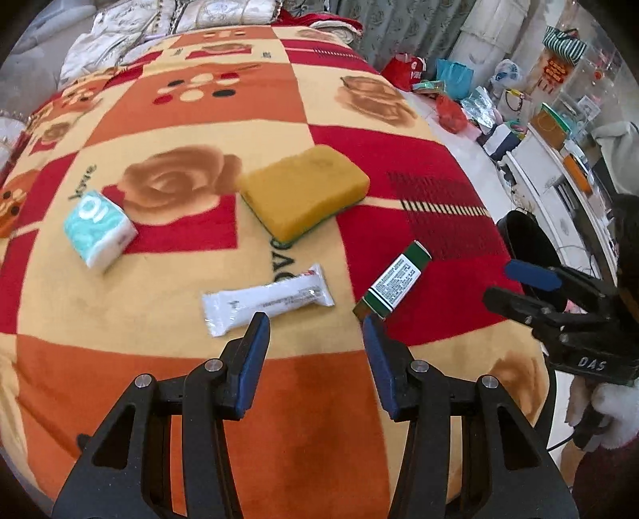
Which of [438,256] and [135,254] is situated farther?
[438,256]

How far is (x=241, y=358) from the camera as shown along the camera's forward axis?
8.4 cm

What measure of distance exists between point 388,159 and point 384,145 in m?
0.030

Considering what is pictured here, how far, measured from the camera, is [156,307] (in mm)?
149

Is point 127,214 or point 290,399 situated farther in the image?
point 127,214

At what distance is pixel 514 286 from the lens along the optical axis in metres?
0.223

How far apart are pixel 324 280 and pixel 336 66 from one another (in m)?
0.492

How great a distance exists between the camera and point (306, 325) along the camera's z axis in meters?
0.163

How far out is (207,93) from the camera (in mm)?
283

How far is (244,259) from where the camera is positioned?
0.586 ft

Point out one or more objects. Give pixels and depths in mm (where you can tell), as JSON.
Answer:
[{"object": "white wrapper", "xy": [268, 300], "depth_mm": 154}, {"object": "teal tissue pack", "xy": [100, 228]}, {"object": "yellow sponge", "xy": [306, 192], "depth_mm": 181}, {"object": "patterned blanket", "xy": [160, 288], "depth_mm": 156}]

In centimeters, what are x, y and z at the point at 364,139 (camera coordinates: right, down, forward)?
(6.0, -15.3, 27.8)

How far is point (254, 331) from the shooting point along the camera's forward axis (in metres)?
0.102

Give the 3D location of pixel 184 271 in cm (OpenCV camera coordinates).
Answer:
(-9.9, 0.8, 16.5)

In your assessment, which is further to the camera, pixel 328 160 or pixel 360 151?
pixel 360 151

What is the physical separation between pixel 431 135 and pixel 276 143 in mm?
256

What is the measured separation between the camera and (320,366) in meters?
0.152

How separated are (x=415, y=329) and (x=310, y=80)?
16.40 inches
